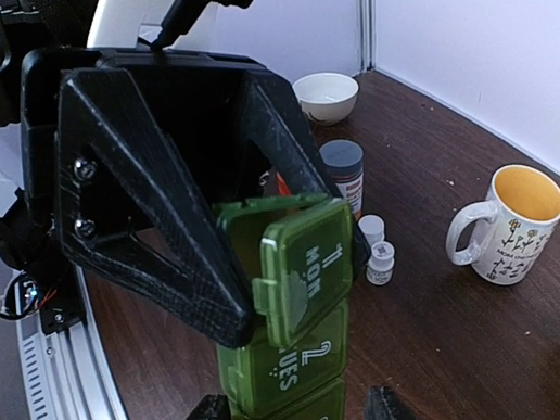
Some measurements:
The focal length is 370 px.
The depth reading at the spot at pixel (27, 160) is 10 centimetres.
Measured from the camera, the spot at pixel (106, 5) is 10 centimetres away.
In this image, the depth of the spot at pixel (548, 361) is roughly 30 centimetres.
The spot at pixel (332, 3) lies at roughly 71 centimetres from the camera.
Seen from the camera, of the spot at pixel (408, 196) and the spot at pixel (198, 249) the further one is the spot at pixel (408, 196).
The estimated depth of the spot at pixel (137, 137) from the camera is 8 centimetres.
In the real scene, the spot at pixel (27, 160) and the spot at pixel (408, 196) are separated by 48 centimetres, point to point.
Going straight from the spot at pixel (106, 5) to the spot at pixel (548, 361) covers 47 centimetres.
